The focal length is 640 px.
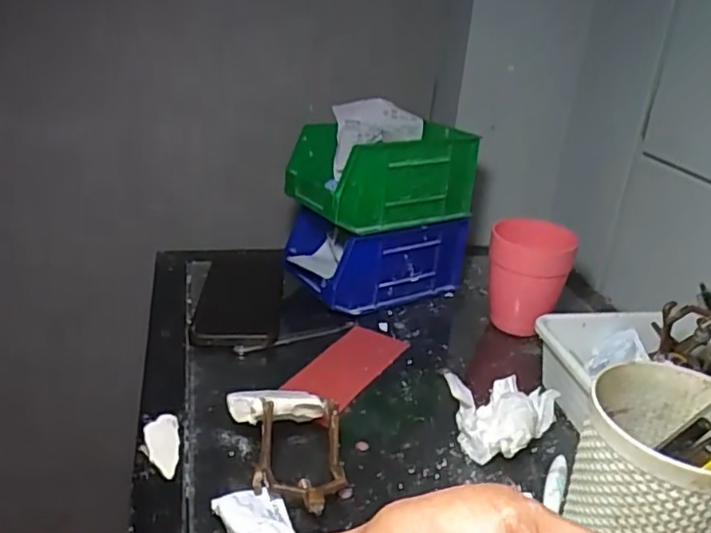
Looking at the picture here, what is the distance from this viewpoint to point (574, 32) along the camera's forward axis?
737mm

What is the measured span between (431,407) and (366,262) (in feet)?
0.534

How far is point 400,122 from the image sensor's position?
64.8 cm

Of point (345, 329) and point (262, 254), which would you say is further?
point (262, 254)

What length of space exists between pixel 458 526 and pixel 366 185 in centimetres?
39.4

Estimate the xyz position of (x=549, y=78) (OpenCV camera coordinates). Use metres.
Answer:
(0.233, -0.225, 0.760)

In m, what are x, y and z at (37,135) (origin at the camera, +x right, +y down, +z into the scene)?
(-0.350, -0.145, 0.714)

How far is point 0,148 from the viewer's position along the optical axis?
0.732 metres

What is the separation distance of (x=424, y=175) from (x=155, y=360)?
0.301m

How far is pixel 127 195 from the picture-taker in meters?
0.762

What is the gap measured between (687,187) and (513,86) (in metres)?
0.227

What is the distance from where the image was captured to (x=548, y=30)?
72.6 centimetres

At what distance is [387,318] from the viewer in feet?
2.035

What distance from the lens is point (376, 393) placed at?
1.698 ft

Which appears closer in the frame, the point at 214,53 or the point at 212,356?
the point at 212,356

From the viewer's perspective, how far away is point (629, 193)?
68.8 cm

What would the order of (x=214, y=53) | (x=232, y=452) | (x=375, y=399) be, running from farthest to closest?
(x=214, y=53) → (x=375, y=399) → (x=232, y=452)

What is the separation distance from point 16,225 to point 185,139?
11.04 inches

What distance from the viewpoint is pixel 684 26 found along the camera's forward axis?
609mm

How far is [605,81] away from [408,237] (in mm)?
366

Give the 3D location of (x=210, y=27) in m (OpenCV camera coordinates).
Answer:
(-0.124, -0.205, 0.550)

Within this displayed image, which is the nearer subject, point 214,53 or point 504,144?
point 214,53

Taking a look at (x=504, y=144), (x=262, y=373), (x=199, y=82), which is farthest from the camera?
(x=504, y=144)
